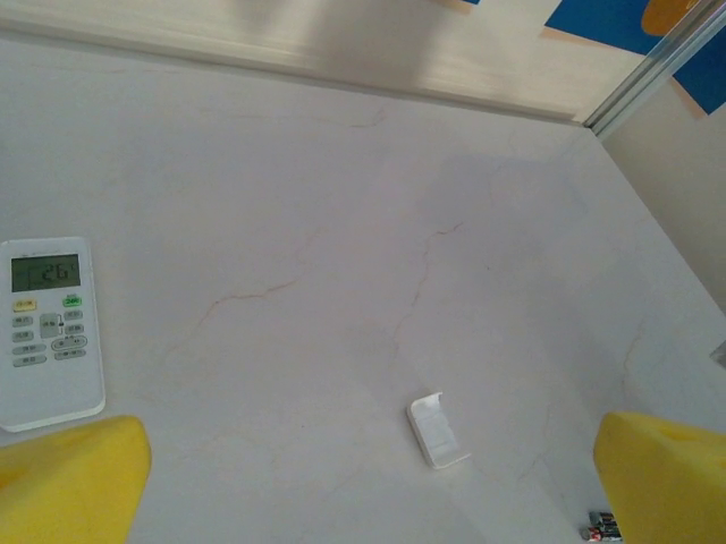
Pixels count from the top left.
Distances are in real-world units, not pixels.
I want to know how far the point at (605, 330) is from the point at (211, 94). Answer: 0.518 metres
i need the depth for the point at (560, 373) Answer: About 0.454 metres from the camera.
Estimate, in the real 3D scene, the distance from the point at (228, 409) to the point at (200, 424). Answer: That's roughly 0.021 metres.
